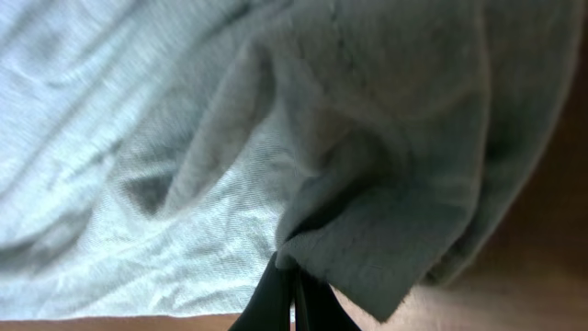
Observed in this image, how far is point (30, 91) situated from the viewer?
4.87 inches

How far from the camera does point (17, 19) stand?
0.351 ft

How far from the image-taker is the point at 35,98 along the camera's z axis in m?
0.12

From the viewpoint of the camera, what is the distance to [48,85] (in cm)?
12.1

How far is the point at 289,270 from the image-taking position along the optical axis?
0.08 m

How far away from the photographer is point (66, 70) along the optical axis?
11.6cm

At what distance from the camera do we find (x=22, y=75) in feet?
0.39
